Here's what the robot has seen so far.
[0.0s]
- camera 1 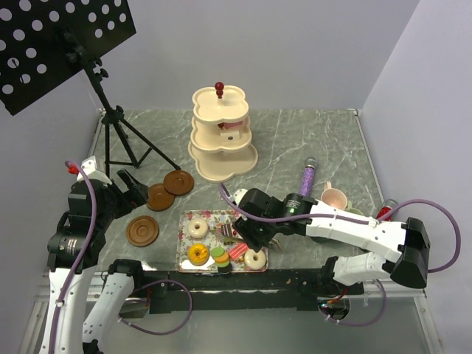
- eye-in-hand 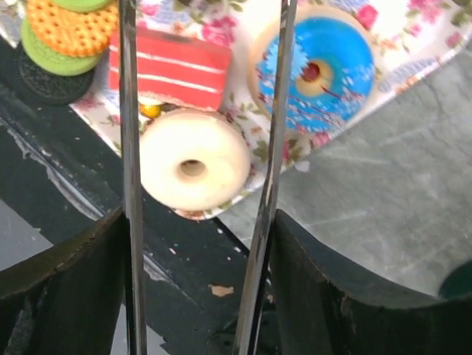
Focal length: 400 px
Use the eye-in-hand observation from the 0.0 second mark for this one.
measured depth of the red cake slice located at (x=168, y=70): 215 mm
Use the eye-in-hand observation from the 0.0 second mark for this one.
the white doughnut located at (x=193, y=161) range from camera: 248 mm
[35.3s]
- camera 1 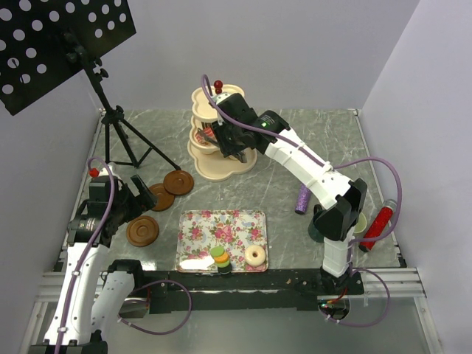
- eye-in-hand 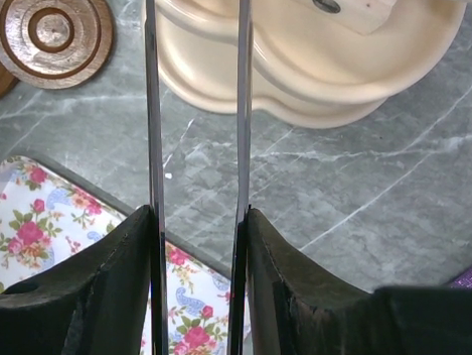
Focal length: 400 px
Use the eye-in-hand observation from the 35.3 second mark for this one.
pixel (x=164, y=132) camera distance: 386 mm
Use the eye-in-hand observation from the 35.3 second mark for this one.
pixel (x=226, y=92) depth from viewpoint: 375 mm
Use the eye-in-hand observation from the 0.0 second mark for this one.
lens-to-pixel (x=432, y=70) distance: 221 mm
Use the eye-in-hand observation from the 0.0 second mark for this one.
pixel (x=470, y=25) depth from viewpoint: 211 mm
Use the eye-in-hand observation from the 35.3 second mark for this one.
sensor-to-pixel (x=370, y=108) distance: 376 mm
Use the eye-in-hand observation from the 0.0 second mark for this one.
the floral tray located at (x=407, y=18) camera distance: 223 mm
